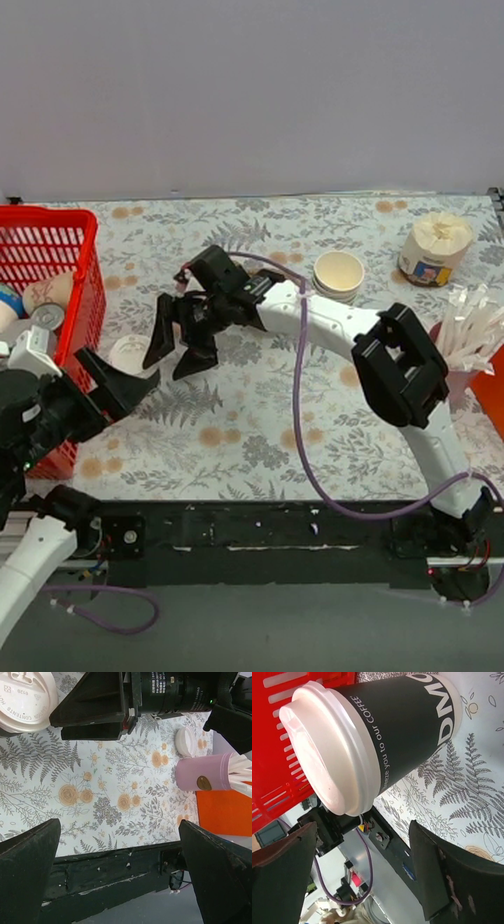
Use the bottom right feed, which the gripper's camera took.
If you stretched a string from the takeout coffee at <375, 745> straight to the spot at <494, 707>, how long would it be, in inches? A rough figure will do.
4
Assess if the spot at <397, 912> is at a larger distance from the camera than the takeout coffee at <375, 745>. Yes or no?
yes
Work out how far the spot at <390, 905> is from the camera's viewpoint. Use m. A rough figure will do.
0.65
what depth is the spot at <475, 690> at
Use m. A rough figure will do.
0.15
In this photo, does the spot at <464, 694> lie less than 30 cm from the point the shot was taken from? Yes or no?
yes
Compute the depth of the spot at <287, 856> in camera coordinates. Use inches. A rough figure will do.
4
